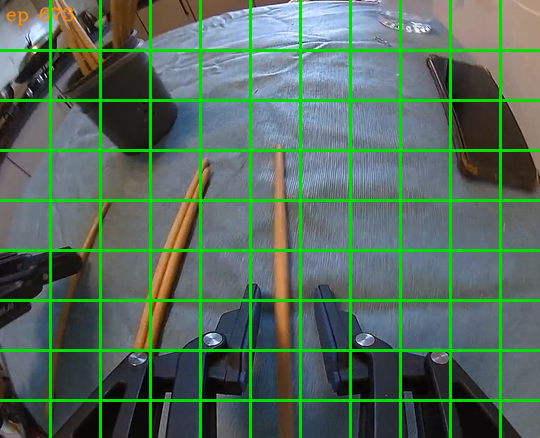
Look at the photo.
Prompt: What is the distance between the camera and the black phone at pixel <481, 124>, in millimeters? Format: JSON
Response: {"answer_mm": 133}

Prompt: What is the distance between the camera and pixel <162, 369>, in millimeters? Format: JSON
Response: {"answer_mm": 63}

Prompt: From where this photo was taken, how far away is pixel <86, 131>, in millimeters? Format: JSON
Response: {"answer_mm": 283}

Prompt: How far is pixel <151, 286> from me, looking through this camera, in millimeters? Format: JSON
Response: {"answer_mm": 145}

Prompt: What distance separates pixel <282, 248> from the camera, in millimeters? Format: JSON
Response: {"answer_mm": 138}

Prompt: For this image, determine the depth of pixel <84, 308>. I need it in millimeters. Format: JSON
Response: {"answer_mm": 155}

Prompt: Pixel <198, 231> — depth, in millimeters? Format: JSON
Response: {"answer_mm": 158}

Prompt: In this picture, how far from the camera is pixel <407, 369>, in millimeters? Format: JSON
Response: {"answer_mm": 61}

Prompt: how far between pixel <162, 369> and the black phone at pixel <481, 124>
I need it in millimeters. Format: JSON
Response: {"answer_mm": 245}

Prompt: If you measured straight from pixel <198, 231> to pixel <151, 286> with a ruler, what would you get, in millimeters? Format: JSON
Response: {"answer_mm": 48}

